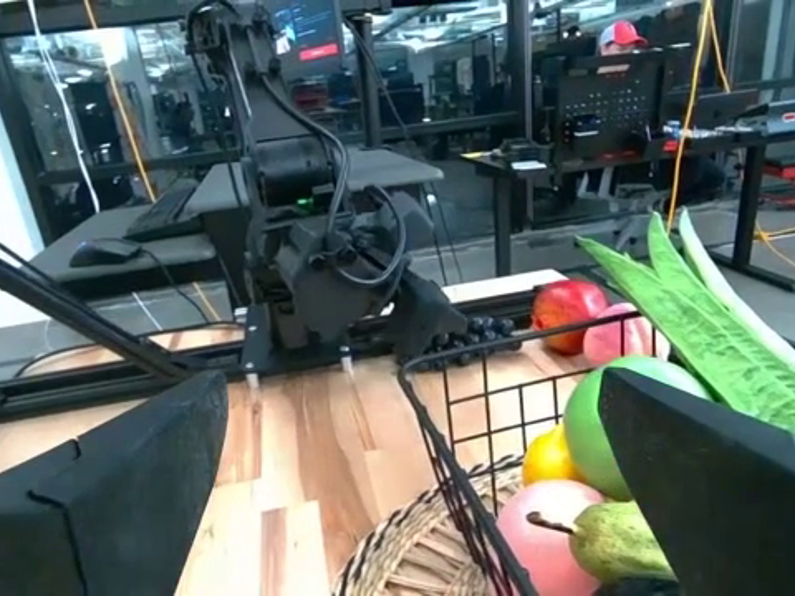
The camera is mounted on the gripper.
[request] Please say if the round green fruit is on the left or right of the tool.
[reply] right
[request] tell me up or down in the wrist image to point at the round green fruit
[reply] down
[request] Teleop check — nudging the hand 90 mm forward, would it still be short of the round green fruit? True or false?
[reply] true
